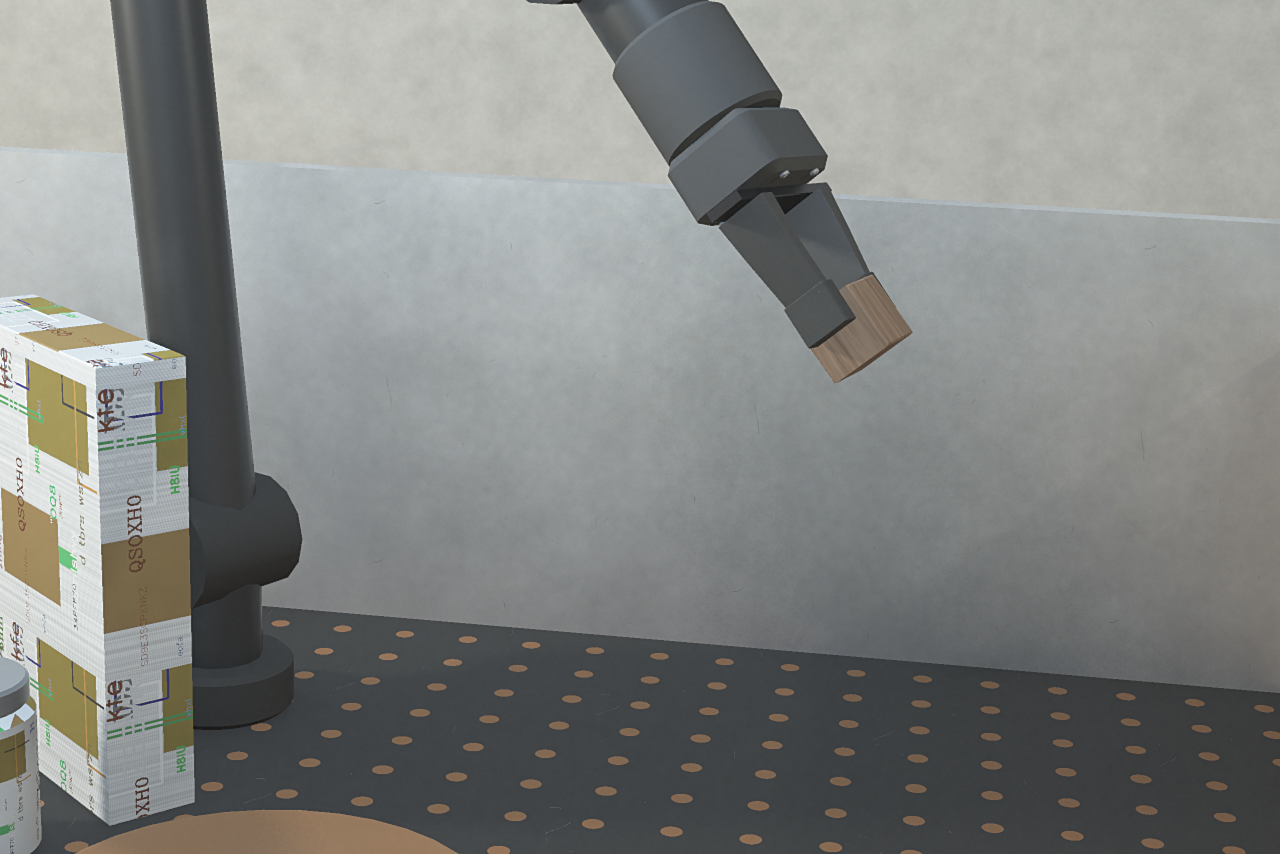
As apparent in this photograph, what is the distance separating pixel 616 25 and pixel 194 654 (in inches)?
21.22

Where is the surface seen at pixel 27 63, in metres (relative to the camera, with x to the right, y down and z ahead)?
(-0.931, -0.553, 3.264)

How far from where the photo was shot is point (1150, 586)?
149.0 cm

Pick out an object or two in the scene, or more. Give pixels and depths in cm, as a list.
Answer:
- block (862, 331): 103.1 cm

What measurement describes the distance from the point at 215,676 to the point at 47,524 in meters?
0.177

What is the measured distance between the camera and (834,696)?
146.0 cm

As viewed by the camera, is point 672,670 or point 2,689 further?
point 672,670

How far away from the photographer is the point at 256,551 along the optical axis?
53.61 inches

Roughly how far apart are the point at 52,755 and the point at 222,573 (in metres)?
0.151

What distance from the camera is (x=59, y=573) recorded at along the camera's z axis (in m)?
1.235

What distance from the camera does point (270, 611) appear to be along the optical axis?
1.583 metres

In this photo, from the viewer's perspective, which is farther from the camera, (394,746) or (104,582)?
(394,746)

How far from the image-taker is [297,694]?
1431 mm

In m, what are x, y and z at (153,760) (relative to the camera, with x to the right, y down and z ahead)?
(-0.281, 0.192, 1.239)

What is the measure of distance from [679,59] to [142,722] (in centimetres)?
49.7

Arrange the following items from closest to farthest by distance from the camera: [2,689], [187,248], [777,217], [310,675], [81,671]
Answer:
[777,217], [2,689], [81,671], [187,248], [310,675]

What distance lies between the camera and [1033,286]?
4.756 ft

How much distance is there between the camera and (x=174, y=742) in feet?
4.086
